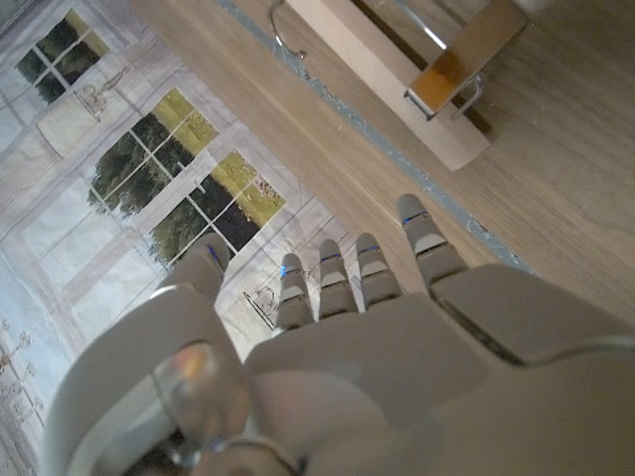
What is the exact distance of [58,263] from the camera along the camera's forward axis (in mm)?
494

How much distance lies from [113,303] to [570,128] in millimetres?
604

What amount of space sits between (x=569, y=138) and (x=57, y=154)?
0.78m

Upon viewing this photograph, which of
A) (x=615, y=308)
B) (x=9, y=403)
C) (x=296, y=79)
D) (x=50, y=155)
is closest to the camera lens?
(x=615, y=308)

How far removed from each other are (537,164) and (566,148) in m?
0.02

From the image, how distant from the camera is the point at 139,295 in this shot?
485mm

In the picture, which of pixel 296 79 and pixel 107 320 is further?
pixel 107 320

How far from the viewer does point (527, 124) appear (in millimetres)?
174

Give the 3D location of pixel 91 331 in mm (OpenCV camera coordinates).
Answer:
(-406, 155, 468)

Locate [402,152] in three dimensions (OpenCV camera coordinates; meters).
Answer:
(0.070, -0.066, 0.267)

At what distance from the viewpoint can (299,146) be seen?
1.423 ft

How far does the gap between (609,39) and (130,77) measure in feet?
2.43

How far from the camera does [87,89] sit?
1.923 ft

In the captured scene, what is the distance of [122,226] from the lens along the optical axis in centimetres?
51.5

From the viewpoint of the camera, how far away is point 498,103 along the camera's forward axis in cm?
17.7

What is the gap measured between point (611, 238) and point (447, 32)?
135 mm

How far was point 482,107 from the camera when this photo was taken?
0.19 m

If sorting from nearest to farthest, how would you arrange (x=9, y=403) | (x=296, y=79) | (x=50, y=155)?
(x=296, y=79) < (x=9, y=403) < (x=50, y=155)

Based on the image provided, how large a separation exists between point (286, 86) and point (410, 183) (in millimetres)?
172

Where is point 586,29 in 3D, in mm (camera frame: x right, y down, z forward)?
(100, -72, 132)

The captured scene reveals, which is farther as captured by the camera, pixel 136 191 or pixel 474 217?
pixel 136 191

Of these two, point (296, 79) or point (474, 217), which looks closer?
point (474, 217)

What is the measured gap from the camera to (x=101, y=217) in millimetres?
518
